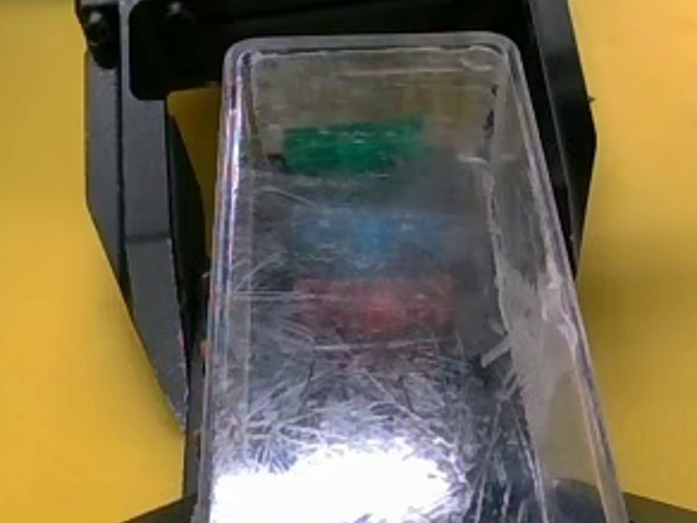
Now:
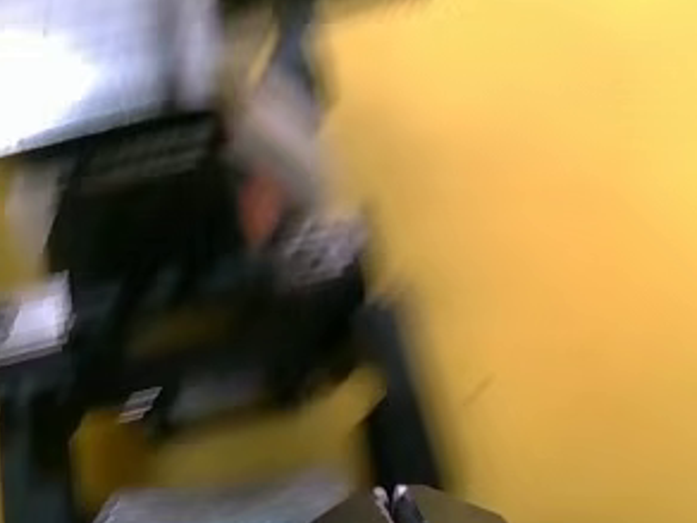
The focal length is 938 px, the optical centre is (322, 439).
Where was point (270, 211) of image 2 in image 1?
out of view
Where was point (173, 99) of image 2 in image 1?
out of view
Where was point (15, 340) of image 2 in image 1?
out of view
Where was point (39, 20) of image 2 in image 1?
out of view
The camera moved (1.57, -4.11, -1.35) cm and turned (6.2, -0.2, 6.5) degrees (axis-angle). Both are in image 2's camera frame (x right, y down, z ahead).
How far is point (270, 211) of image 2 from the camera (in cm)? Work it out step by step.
Same point in image 1: out of view, so can't triangulate
Depth by eye ≈ 17.5 cm
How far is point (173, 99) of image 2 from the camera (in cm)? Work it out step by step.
Same point in image 1: out of view, so can't triangulate
Depth by eye ≈ 11.5 cm
